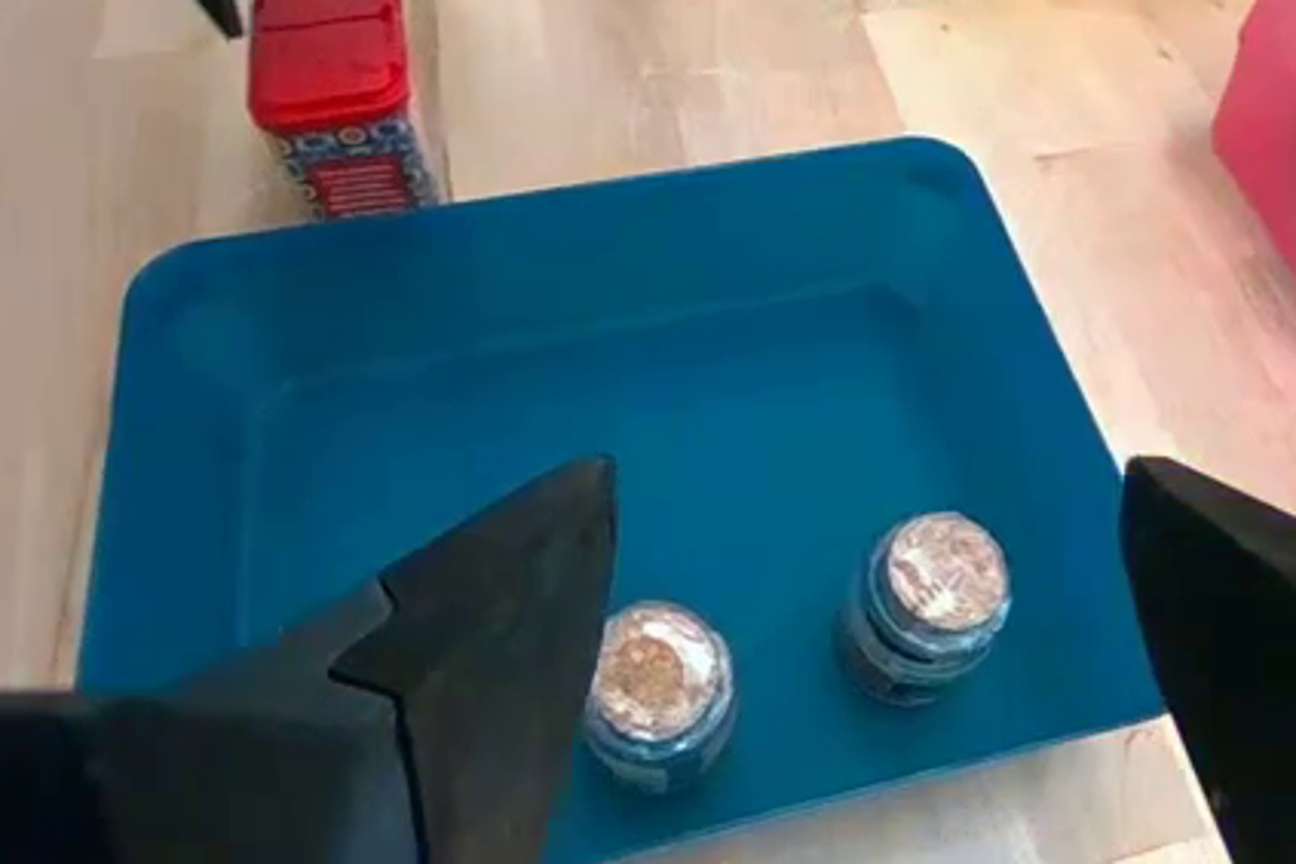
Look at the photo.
1. Horizontally in the photo, is the path from the small round jar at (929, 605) to the red-lidded tin at (329, 44) to the right or to the left?
left
2. relative to the red-lidded tin at (329, 44), is the small round jar down or up in the photo
down
3. For grasp planning: is the width of the small round jar more than 3 in?
no
